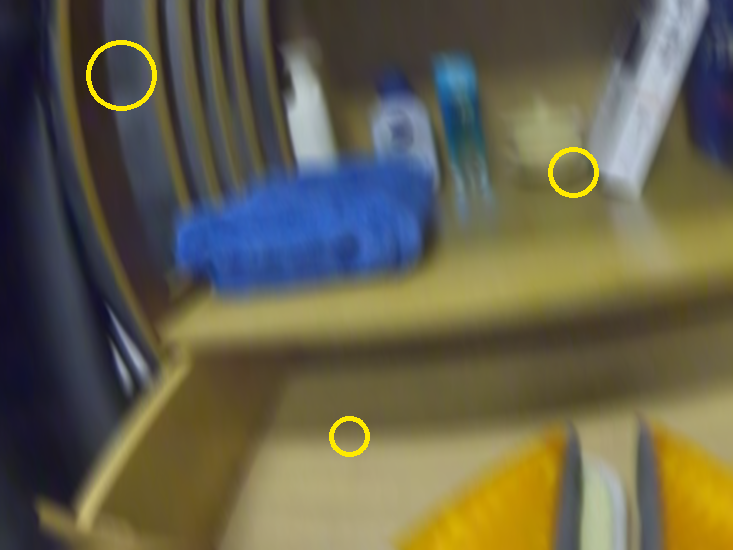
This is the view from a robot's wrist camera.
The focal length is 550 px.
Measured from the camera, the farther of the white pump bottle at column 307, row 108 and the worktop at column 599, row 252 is the white pump bottle.
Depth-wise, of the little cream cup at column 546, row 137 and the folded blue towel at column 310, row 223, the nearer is the folded blue towel.
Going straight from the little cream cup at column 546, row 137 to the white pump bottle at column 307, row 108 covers 25 cm.
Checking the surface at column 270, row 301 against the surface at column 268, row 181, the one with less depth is the surface at column 270, row 301.
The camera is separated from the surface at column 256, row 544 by 33 cm.
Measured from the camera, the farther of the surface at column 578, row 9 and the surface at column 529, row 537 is the surface at column 578, row 9.
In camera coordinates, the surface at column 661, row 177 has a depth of 45 cm.
